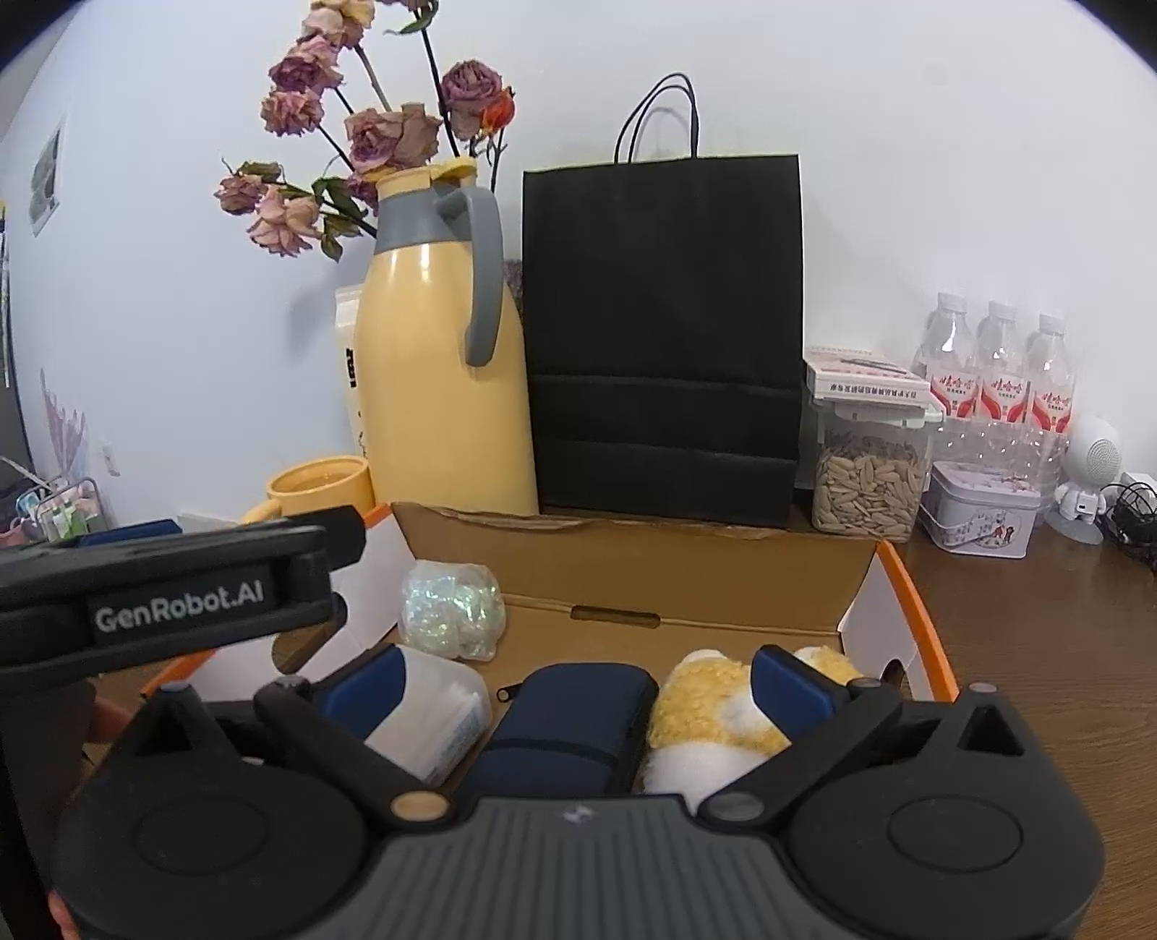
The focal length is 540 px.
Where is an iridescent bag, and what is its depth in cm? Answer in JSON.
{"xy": [453, 612], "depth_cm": 28.5}
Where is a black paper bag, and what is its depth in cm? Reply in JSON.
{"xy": [662, 340], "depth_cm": 44.6}
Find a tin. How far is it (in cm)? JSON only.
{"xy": [984, 518], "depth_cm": 37.6}
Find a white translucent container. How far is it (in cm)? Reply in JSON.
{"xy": [434, 724], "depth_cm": 21.7}
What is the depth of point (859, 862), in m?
0.043
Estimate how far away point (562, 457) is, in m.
0.516
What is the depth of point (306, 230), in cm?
40.1
